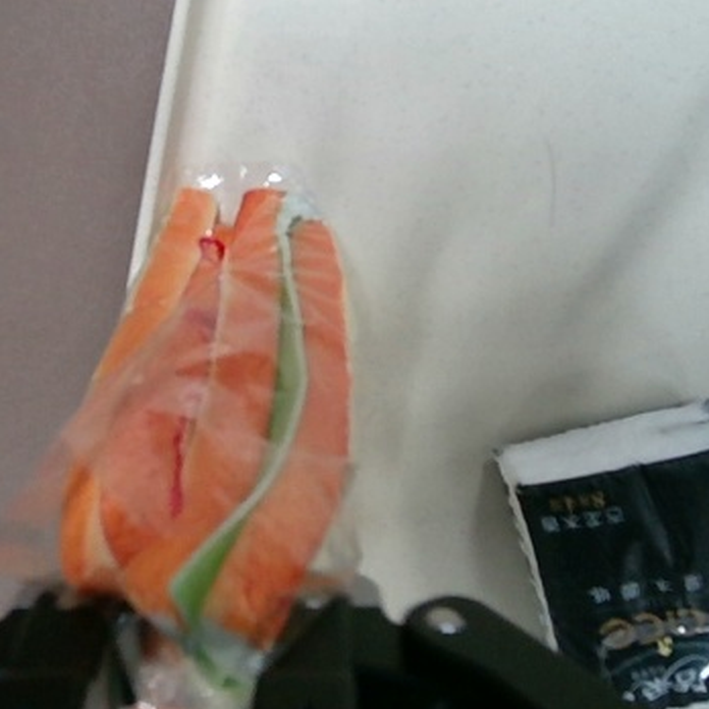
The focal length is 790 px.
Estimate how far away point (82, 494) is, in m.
0.116
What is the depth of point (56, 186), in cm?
20.1
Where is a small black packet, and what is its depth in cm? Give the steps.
Pixel: (642, 549)
Opposite edges: (616, 420), (680, 707)
Span in the image = sqrt((680 - 616)^2 + (707 - 420)^2) = 294 px
True span: about 6.9 cm
Depth = focal length * true span / span in the image = 790 * 6.9 / 294 = 18.5 cm
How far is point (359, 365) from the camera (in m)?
0.203
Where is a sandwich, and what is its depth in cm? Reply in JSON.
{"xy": [219, 418], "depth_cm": 12.2}
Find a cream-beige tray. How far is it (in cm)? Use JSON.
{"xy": [524, 78], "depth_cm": 18.2}
